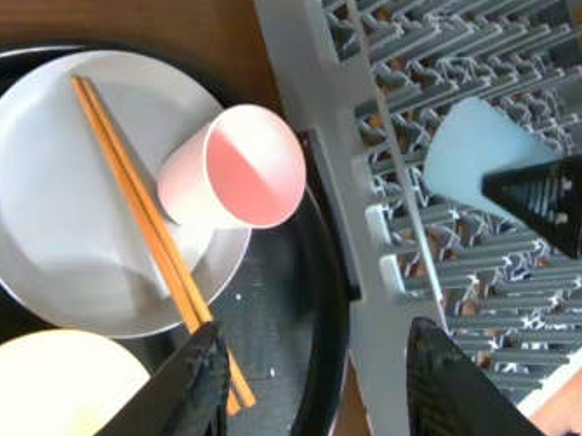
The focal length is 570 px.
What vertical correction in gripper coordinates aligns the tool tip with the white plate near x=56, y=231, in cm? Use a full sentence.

The TCP, moving up or down in the gripper frame to center on the white plate near x=56, y=231, needs to go 12.7 centimetres down.

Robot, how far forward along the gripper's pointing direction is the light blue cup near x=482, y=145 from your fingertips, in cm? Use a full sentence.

Projected onto the approach axis, the distance from the fingertips to the light blue cup near x=482, y=145 comes to 30.3 centimetres.

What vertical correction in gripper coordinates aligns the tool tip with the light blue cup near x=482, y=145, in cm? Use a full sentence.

In the tool frame, the vertical correction needed to align with the light blue cup near x=482, y=145 is 10.8 centimetres down.

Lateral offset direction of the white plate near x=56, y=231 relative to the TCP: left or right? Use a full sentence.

Relative to the gripper, the white plate near x=56, y=231 is on the left.

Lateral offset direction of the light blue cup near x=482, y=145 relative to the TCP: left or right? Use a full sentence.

Relative to the gripper, the light blue cup near x=482, y=145 is on the right.

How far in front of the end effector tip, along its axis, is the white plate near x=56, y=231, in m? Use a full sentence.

The axial distance from the jaws to the white plate near x=56, y=231 is 0.218 metres.

